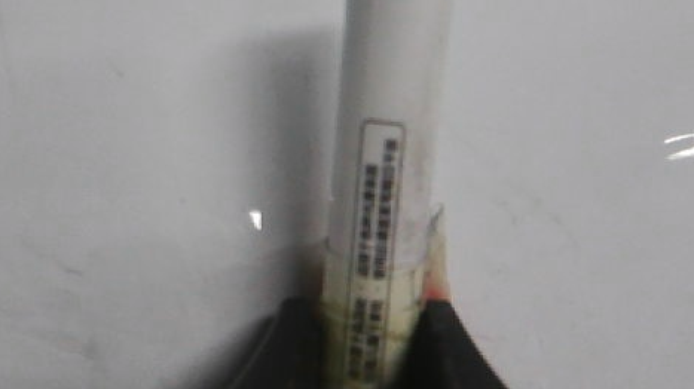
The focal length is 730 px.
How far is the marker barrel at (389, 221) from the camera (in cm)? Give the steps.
Real size ≈ 1.5 cm
Opposite edges: (328, 216), (430, 225)
Size in pixels = √((430 - 328)² + (225 - 216)²) = 102 px
Distance from the camera = focal length · real size / size in pixels = 730 · 1.5 / 102 = 10.7 cm
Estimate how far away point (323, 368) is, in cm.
10.8
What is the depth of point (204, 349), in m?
0.126
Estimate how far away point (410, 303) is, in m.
0.107
